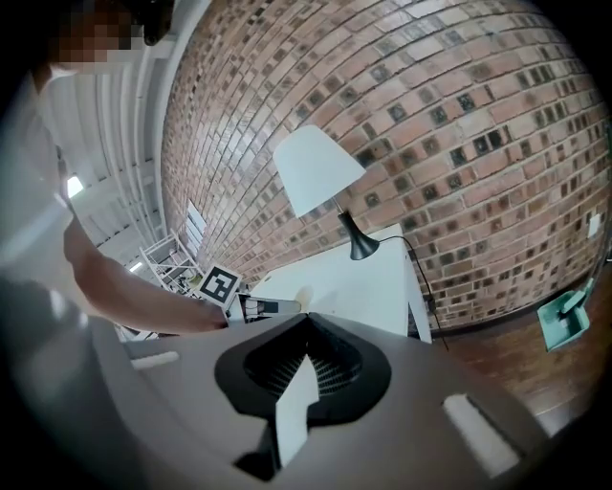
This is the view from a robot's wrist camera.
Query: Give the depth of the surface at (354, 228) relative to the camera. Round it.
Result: Maybe 16 in.
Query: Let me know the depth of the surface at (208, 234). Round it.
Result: It's roughly 47 in from the lens.
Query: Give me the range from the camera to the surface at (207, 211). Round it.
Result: The depth is 39 in.
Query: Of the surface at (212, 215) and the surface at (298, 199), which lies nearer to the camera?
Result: Pretty sure it's the surface at (298, 199).
